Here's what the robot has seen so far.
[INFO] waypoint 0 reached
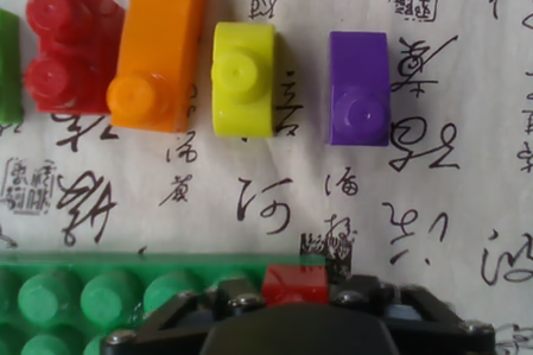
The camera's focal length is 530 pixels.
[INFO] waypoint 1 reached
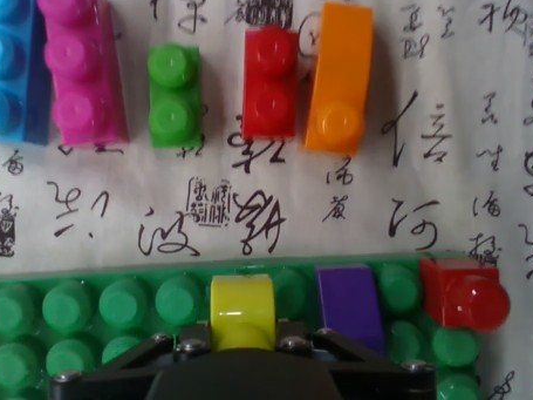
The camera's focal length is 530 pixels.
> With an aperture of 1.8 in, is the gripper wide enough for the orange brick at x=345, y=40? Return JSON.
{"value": true}
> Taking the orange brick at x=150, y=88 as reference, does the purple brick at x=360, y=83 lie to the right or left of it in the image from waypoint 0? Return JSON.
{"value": "right"}
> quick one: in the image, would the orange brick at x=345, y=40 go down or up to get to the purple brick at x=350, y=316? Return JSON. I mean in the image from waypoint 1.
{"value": "down"}
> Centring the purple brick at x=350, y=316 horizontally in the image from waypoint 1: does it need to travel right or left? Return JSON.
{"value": "left"}
